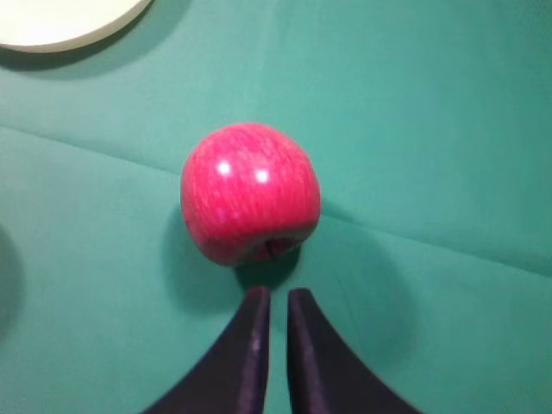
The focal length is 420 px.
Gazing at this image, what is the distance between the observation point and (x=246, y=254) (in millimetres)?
225

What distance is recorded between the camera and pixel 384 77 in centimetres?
31.7

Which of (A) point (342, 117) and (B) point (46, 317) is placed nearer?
(B) point (46, 317)

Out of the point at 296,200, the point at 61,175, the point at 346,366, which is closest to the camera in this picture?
the point at 346,366

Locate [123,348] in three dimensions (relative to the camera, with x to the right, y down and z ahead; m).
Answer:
(-0.091, 0.089, 0.258)

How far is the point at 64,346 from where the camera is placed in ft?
0.85

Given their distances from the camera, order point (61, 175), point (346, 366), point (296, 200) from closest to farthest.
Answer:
point (346, 366), point (296, 200), point (61, 175)

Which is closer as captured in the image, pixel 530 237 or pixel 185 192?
pixel 185 192

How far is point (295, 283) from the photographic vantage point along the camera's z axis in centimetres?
26.9

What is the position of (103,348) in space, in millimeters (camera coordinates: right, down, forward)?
(-104, 90, 259)

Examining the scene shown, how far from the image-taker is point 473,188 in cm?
28.7

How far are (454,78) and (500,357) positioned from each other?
19.3 centimetres

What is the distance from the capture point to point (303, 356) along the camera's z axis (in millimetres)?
92

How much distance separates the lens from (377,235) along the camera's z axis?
0.28 meters

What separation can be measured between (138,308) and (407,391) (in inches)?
8.83

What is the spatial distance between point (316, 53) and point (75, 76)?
7.18 inches

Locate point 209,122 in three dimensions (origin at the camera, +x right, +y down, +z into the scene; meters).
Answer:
(-0.047, -0.056, 0.307)

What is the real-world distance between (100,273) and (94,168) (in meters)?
0.07

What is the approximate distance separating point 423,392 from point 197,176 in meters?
0.18

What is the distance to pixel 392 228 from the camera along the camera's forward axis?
27.9cm

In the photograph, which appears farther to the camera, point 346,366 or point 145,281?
point 145,281

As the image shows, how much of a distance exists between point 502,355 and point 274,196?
0.17 m

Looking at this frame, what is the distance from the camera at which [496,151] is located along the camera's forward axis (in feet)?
0.97
